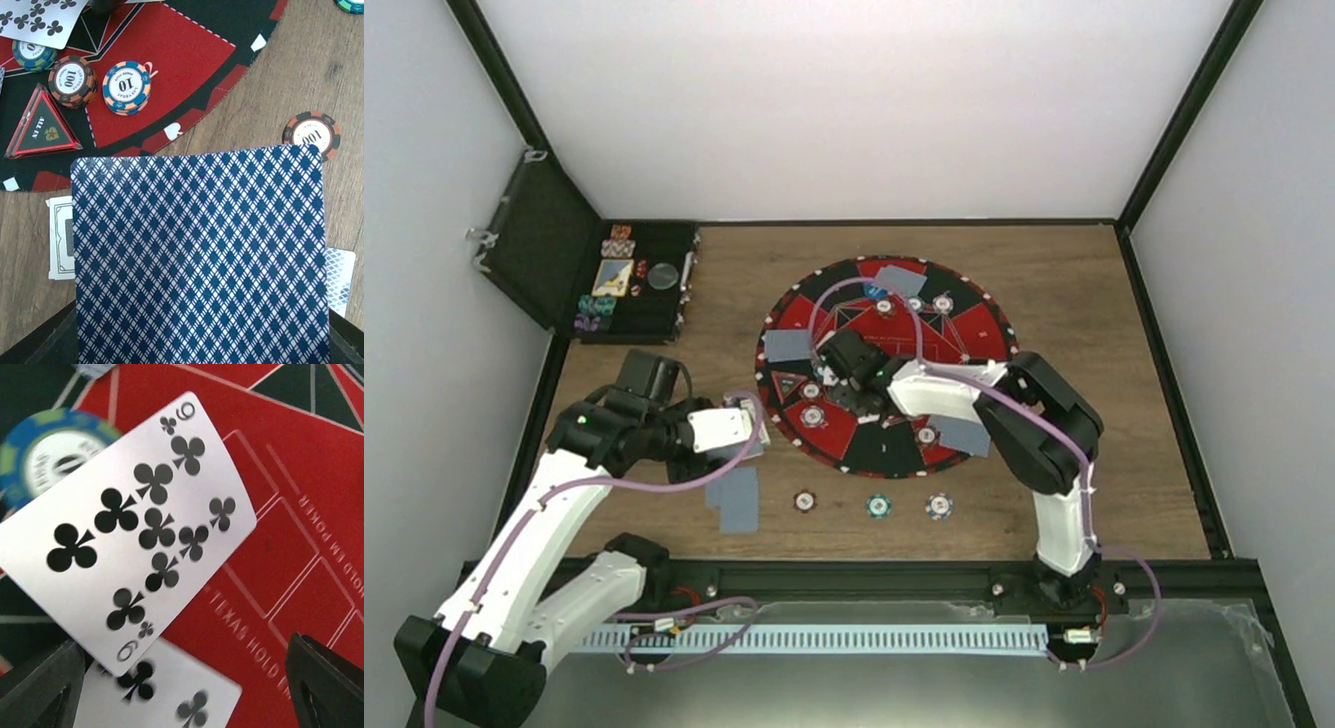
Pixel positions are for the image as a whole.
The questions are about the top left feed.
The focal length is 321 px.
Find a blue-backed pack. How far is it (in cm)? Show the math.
Pixel: (199, 270)
Edge pixels: (76, 277), (325, 267)
Size in the image = √((325 - 76)² + (277 - 267)²) = 249 px
Actual size ≈ 5.6 cm
Distance = focal length · actual size / size in the image = 321 · 5.6 / 249 = 7.2 cm
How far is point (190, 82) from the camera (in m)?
0.255
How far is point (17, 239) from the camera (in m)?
0.276
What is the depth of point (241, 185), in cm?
7.2
